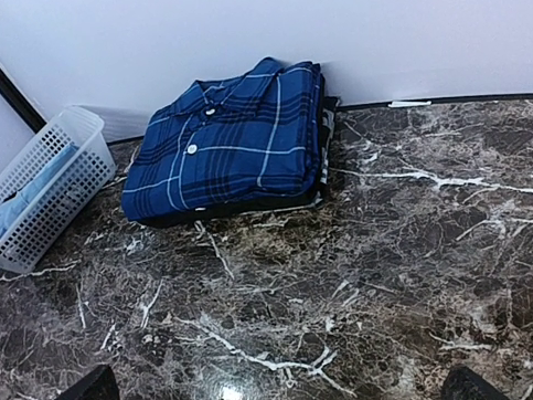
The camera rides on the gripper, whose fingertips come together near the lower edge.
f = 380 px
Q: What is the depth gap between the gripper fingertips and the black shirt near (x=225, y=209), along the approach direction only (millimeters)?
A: 340 millimeters.
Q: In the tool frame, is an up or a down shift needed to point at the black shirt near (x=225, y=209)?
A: Down.
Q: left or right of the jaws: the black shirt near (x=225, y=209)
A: Left.
